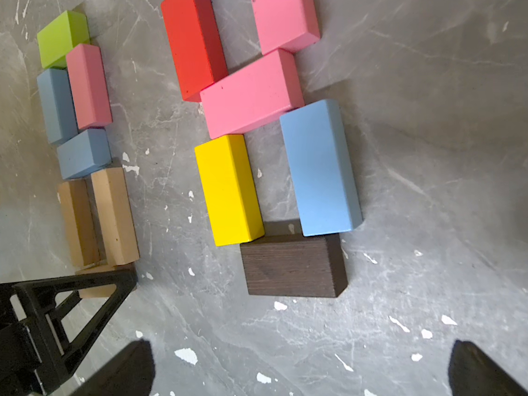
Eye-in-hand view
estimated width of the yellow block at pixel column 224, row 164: 3.2cm
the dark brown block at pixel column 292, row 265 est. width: 3.1cm
